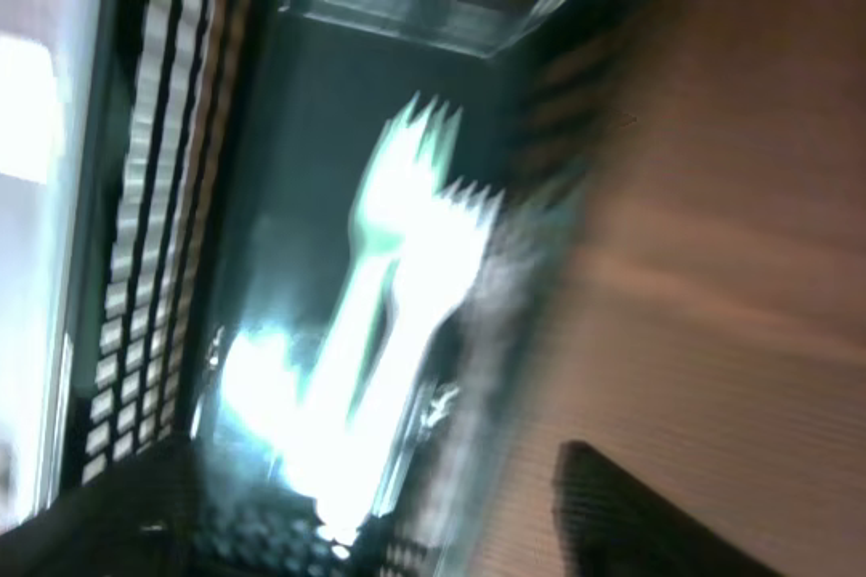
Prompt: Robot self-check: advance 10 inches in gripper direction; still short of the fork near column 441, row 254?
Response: nope

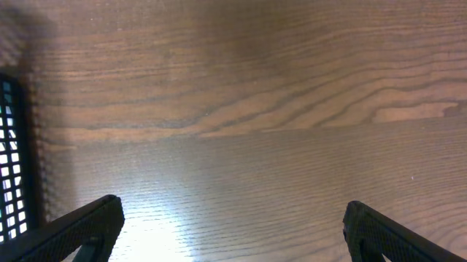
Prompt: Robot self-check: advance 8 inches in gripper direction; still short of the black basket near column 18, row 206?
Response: nope

